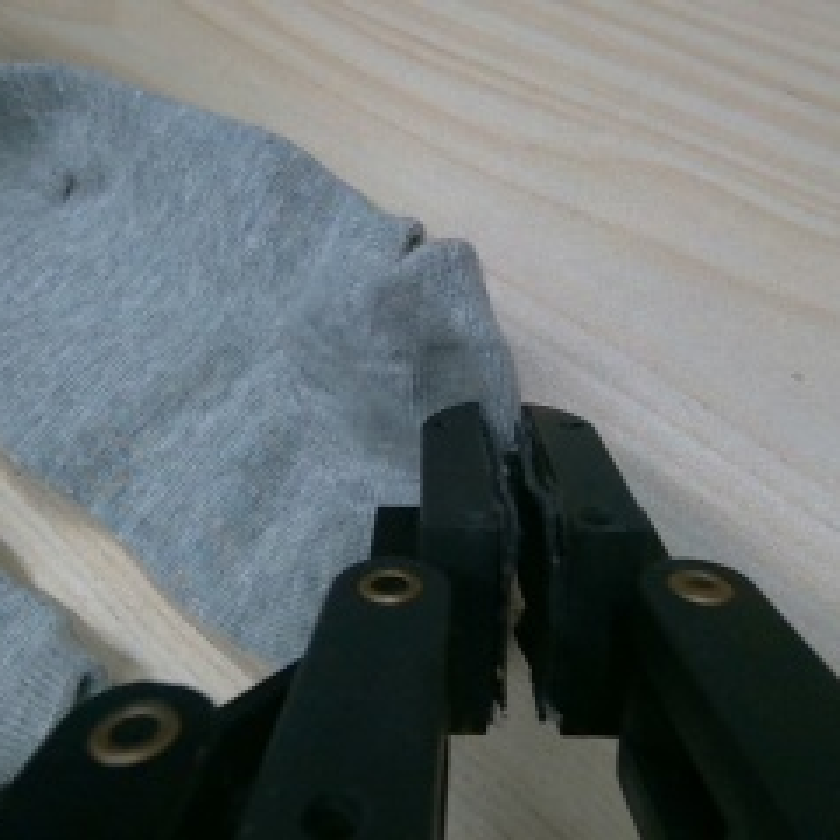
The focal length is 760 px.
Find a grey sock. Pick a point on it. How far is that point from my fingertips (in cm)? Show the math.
Where the fingertips would meet: pixel (496, 464), depth ~ 11.2 cm
Grey sock: pixel (204, 334), depth ~ 13.8 cm
Ahead = object depth - fingertip depth = 13.8 - 11.2 = 2.6 cm
Right of the fingertips ~ -5.1 cm
Down from the fingertips ~ -2.2 cm
Distance = sqrt(ahead**2 + right**2 + down**2) = sqrt(2.6**2 + (-5.1)**2 + (-2.2)**2) = 6.1 cm
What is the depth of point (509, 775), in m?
0.110
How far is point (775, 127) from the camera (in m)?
0.150
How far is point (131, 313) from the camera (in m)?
0.147
